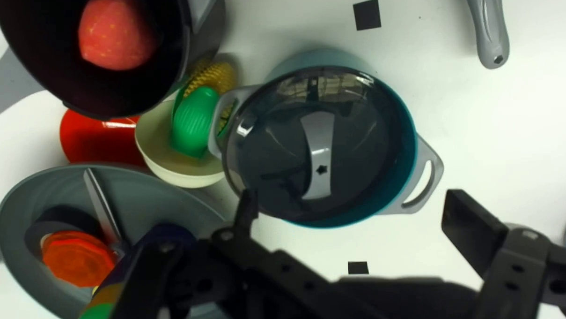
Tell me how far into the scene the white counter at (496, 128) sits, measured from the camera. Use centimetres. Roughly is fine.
Somewhere near 28 cm.
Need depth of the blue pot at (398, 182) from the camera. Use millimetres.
That's 222 mm.
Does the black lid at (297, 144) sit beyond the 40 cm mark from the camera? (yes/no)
No
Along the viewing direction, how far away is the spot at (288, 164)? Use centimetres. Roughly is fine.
The camera is 20 cm from the spot at (288, 164).
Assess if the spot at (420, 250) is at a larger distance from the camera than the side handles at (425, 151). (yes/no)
Yes
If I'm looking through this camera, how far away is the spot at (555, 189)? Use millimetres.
Close to 306 mm.
